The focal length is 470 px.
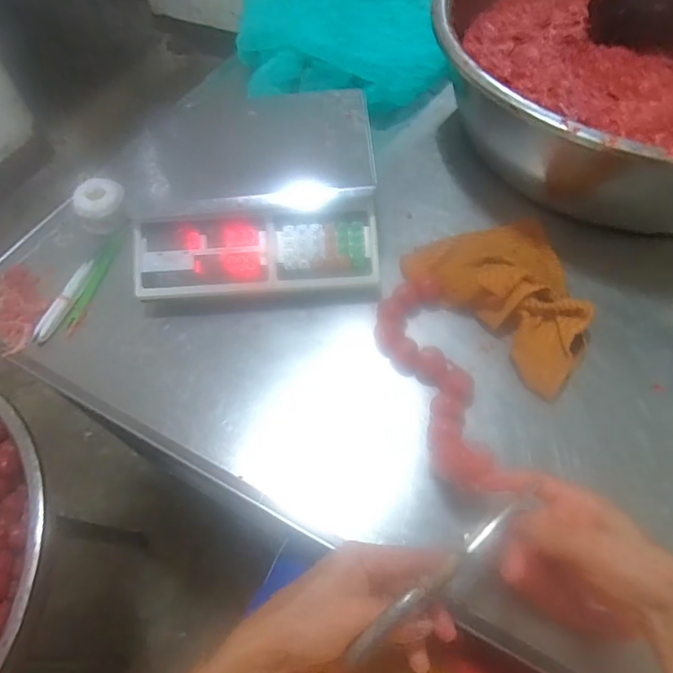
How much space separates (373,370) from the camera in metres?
0.59

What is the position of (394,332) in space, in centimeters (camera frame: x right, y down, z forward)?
(7.3, -0.5, 57.9)

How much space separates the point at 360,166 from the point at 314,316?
0.701 feet

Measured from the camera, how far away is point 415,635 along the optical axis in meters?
0.34

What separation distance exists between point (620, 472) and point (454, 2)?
0.73m

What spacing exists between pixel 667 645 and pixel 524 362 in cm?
29.4

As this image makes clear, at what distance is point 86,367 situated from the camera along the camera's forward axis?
1.928 ft

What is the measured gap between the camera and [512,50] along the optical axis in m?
0.74

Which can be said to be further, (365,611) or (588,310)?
(588,310)

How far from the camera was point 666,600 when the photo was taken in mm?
323

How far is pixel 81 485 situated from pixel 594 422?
1.20m

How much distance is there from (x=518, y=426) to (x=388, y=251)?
0.30m

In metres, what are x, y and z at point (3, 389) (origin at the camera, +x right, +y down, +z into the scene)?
(-0.895, 0.141, 1.251)

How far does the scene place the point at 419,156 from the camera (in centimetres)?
77.7

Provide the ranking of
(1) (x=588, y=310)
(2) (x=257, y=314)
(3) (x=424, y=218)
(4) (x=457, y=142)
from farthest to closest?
(4) (x=457, y=142) > (3) (x=424, y=218) > (2) (x=257, y=314) > (1) (x=588, y=310)

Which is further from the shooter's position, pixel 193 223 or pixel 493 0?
pixel 493 0

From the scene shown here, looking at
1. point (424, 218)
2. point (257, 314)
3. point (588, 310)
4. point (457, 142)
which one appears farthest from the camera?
point (457, 142)

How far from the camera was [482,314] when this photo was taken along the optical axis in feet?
1.91

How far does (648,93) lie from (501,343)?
0.40 meters

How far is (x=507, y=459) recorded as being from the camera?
0.50 m

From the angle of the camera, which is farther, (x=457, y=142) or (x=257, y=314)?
(x=457, y=142)

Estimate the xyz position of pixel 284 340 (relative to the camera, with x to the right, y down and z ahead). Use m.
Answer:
(-0.067, 0.006, 0.603)

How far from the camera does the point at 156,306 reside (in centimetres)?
62.5
